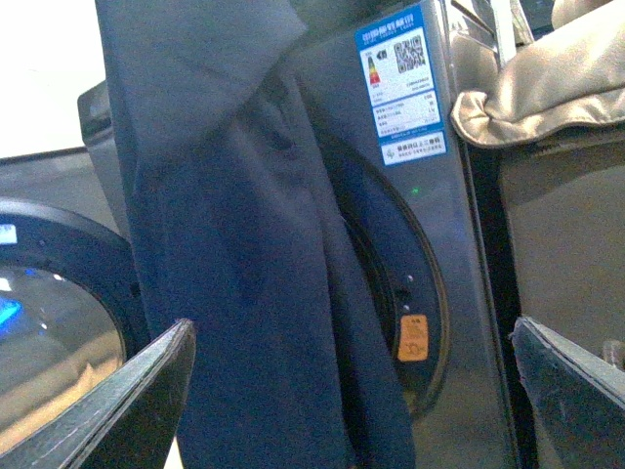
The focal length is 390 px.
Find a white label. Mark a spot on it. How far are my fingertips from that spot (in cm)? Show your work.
Where the fingertips would meet: at (343, 326), depth: about 10.0 cm
White label: at (426, 146), depth: about 36.2 cm
Ahead = object depth - fingertip depth = 36.2 - 10.0 = 26.2 cm
Right of the fingertips: about 9.8 cm
Down from the fingertips: about -11.0 cm
Distance = sqrt(ahead^2 + right^2 + down^2) = sqrt(26.2^2 + 9.8^2 + (-11.0)^2) = 30.1 cm
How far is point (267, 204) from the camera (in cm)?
27.1
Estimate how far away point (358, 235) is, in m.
0.44
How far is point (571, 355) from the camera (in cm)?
8.0
